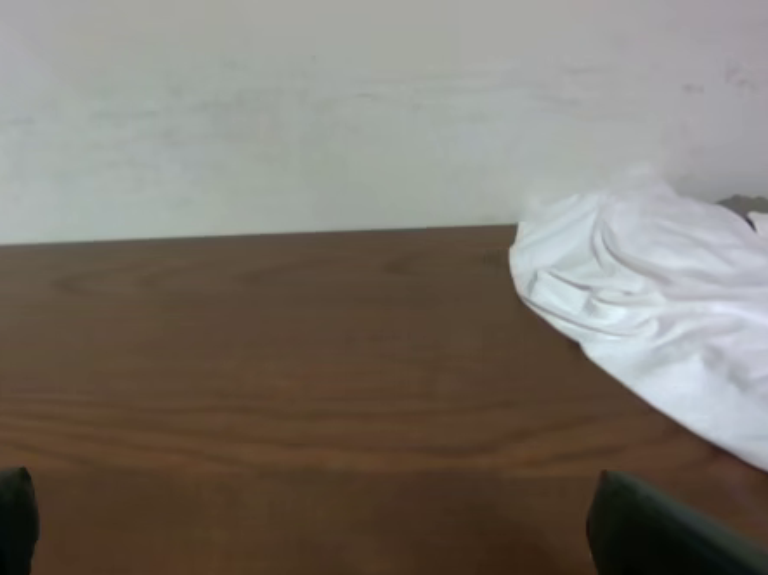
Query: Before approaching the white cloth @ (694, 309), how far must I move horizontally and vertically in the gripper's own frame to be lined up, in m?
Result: 0.251 metres to the right, 0.082 metres down
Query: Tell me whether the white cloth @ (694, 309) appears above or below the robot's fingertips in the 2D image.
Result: above
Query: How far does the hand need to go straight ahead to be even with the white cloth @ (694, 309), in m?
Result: roughly 0.265 metres
